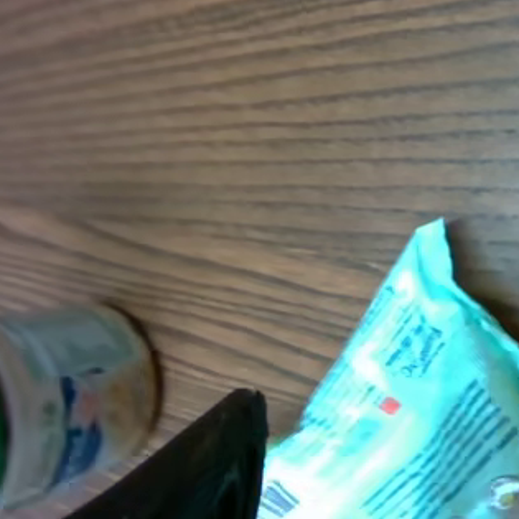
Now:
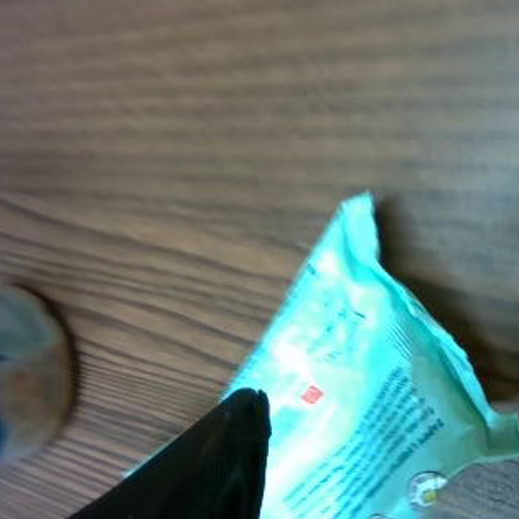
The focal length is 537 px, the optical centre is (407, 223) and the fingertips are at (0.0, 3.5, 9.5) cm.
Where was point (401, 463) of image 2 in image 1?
[479, 469]
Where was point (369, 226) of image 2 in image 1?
[443, 249]
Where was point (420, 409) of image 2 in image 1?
[496, 417]
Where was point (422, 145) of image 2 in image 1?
[486, 172]
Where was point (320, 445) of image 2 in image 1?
[397, 453]
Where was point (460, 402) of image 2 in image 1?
out of view
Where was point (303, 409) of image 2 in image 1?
[381, 419]
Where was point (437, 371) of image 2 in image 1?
[511, 382]
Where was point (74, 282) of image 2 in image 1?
[157, 302]
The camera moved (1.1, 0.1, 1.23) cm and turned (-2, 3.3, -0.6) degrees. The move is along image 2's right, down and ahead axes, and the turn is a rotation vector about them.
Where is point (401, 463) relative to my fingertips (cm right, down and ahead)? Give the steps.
In image 1: (479, 469)
Lens distortion: small
Without the rotation = (479, 469) rotated by (2, -3.3, 0.6) degrees = (444, 446)
Parallax in x = 444 - 401 = 43 px
Pixels from centre = 444 - 407 = 37 px
Depth = (focal length · move right - pixels from centre · move ahead) / parallax = (537 · 1.1 - 37 · 1.23) / 43 = (590.7 - 45.51) / 43 = 545.19 / 43 = 12.7 cm
Right of the camera = (x - centre x) · depth / focal length = (401 - 407) · 12.7 / 537 = -0.1 cm
Down from the camera = (y - centre y) · depth / focal length = (463 - 223) · 12.7 / 537 = 5.7 cm
Offset = (right, down, depth) - fingertips = (-0.1, 5.7, 12.7) - (0.0, 3.5, 9.5) = (-0.1, 2.2, 3.2) cm
Is that point where the fingertips would close? no
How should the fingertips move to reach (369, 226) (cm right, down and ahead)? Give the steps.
In image 1: (443, 249)
Lens distortion: small
Without the rotation = (443, 249) rotated by (2, -3.3, 0.6) degrees = (412, 230)
Parallax in x = 412 - 369 = 43 px
Pixels from centre = 412 - 407 = 5 px
Depth = (focal length · move right - pixels from centre · move ahead) / parallax = (537 · 1.1 - 5 · 1.23) / 43 = (590.7 - 6.15) / 43 = 584.55 / 43 = 13.6 cm
Right of the camera = (x - centre x) · depth / focal length = (369 - 407) · 13.6 / 537 = -1.0 cm
Down from the camera = (y - centre y) · depth / focal length = (226 - 223) · 13.6 / 537 = 0.1 cm
Offset = (right, down, depth) - fingertips = (-1.0, 0.1, 13.6) - (0.0, 3.5, 9.5) = (-1.0, -3.4, 4.1) cm
Is that point where the fingertips would close? no
